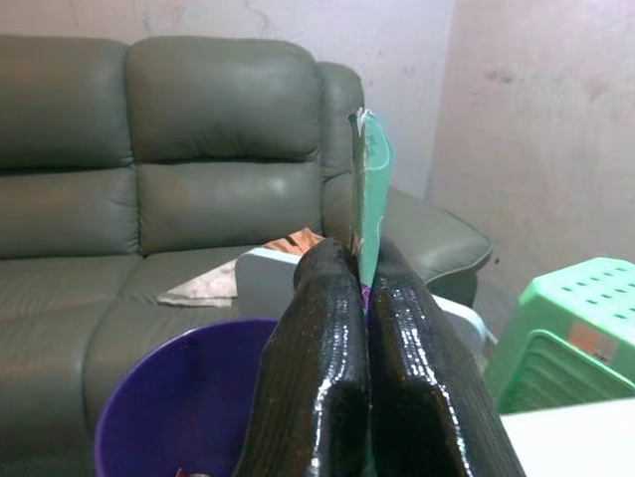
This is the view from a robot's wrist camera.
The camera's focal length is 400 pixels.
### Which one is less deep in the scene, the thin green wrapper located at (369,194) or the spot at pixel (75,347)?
the thin green wrapper located at (369,194)

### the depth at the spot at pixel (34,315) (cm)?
81.8 cm

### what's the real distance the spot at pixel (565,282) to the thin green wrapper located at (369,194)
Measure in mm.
727 mm

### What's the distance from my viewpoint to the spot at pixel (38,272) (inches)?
37.5 in

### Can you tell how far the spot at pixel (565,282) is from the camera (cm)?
67.2 cm

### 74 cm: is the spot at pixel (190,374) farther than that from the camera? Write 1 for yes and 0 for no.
0

